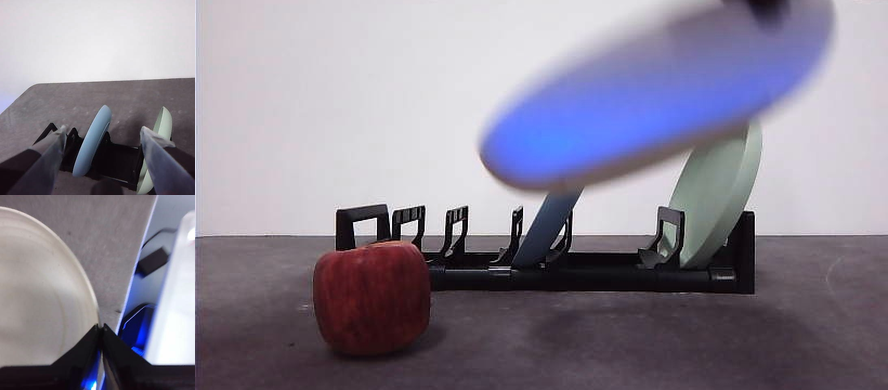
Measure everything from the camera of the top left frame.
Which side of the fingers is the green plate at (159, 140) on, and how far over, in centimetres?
3.3 cm right
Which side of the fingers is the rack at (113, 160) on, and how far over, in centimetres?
2.7 cm right
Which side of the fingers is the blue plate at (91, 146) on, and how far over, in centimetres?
2.5 cm left
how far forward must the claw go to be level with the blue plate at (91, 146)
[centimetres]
21.8 cm
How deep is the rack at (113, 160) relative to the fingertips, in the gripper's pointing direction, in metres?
0.312 m
